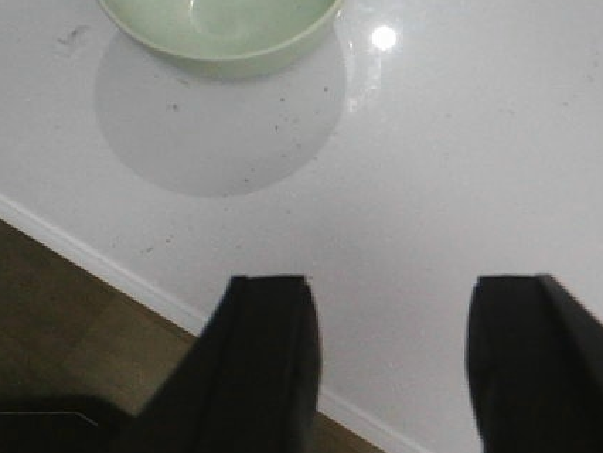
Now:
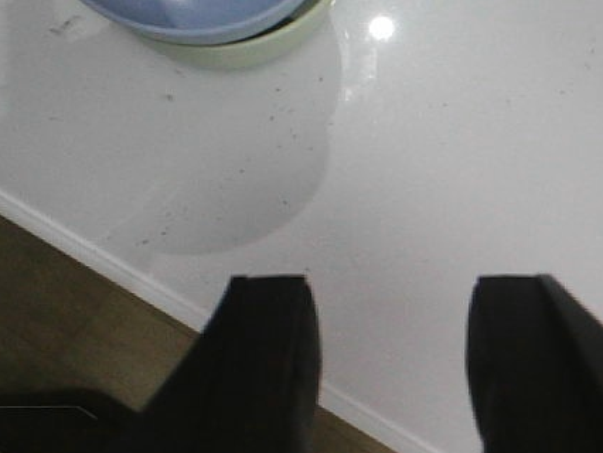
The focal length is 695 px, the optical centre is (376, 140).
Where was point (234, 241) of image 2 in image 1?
[237, 249]
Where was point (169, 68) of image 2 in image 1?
[174, 77]
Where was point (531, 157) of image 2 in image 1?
[533, 168]
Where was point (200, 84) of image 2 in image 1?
[205, 93]
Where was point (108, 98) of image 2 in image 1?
[114, 106]
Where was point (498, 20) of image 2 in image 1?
[501, 32]
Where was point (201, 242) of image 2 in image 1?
[205, 250]
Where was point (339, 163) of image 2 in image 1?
[342, 172]
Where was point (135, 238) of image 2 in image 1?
[139, 246]
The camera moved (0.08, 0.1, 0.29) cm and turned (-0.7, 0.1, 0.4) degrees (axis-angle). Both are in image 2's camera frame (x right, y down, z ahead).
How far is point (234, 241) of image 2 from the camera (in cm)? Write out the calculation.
In image 1: (237, 249)
Lens distortion: small
With the camera's turn undone = (237, 249) rotated by (0.7, -0.1, -0.4) degrees = (237, 241)
Shift in x = 237 - 234 = 3 px, too small to triangulate
Depth ≈ 34.6 cm
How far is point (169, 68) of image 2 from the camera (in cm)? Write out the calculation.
In image 1: (174, 77)
Lens distortion: small
With the camera's turn undone = (174, 77) rotated by (0.7, -0.1, -0.4) degrees = (172, 70)
Shift in x = 172 - 169 = 3 px, too small to triangulate
Depth ≈ 38.2 cm
